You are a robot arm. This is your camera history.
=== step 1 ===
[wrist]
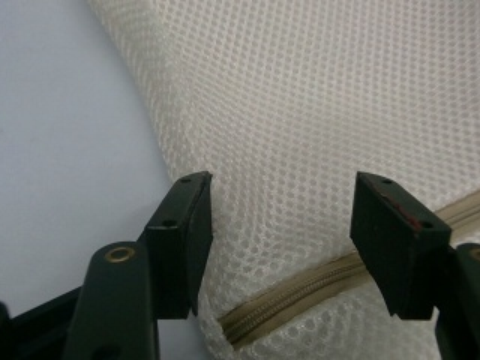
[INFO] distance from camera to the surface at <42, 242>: 118 mm.
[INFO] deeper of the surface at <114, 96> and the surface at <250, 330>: The surface at <114, 96>.
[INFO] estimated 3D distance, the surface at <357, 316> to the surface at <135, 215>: 83 mm.
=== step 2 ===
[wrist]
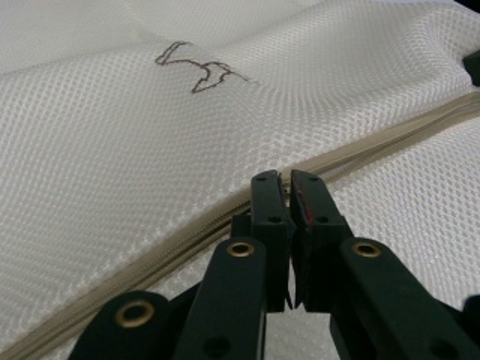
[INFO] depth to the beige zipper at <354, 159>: 153 mm.
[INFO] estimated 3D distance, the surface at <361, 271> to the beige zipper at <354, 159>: 99 mm.
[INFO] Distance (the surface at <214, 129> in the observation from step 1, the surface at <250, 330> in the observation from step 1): 77 mm.
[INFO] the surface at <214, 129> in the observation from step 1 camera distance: 133 mm.
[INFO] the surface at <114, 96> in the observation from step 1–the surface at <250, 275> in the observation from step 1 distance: 102 mm.
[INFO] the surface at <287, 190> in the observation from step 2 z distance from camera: 119 mm.
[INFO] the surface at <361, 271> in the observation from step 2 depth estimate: 63 mm.
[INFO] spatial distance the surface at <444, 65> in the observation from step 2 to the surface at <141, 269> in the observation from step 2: 216 mm.
